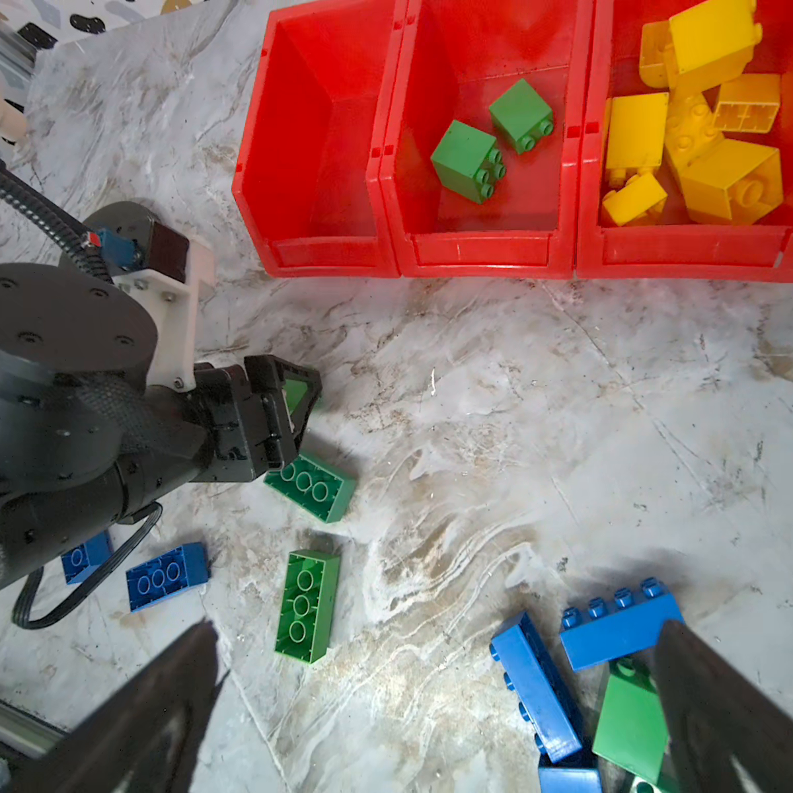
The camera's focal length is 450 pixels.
- In 'from the camera, the square yellow lego located at (730, 186) is on the ___ of the green square brick located at (470, 169)', which option is incorrect, right or left?
- left
- In an image editor, if I drag the square yellow lego located at (730, 186) horizontally until it overlaps the gripper, which direction, left or right, do I drag?
- left
